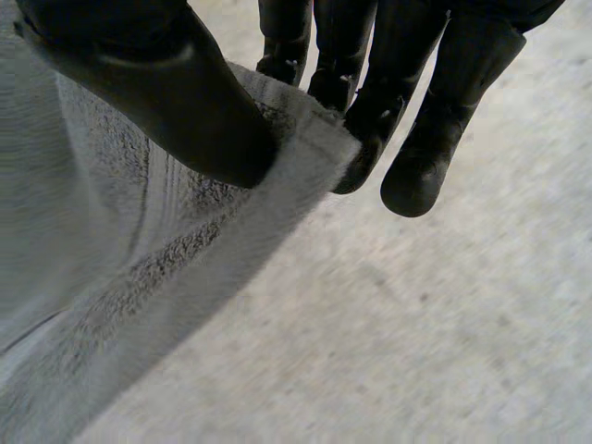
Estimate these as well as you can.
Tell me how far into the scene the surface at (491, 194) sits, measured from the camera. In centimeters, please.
54.8 cm
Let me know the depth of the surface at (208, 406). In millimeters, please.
491 mm
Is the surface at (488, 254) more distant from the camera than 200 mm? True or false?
true
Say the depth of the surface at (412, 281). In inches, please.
20.5 in
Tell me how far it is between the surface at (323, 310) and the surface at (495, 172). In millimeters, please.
338 mm
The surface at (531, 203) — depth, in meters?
0.539 m
